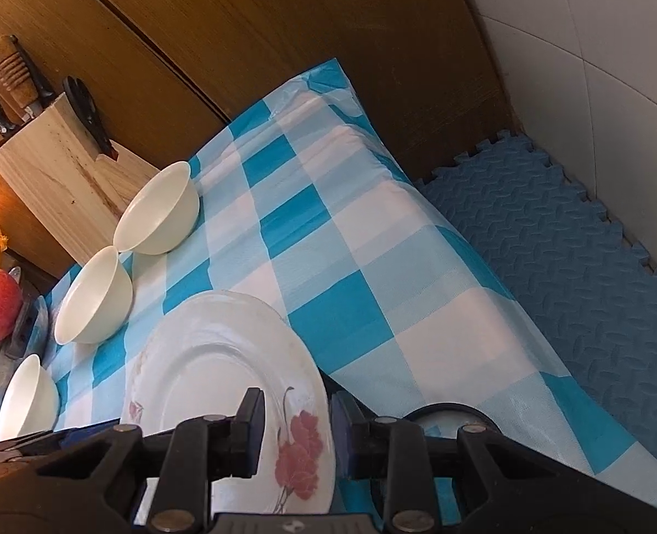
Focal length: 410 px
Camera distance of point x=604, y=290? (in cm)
around 43.2 centimeters
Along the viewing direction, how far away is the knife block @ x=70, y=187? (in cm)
around 40.2 centimeters
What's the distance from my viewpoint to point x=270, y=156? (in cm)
around 40.7 centimeters
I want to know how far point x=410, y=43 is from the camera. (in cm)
around 48.4 centimeters
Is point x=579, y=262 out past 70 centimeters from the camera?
no
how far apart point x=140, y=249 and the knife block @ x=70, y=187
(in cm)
around 14.1 centimeters
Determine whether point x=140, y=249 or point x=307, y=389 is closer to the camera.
point x=307, y=389
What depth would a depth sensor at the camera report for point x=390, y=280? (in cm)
around 24.0 centimeters
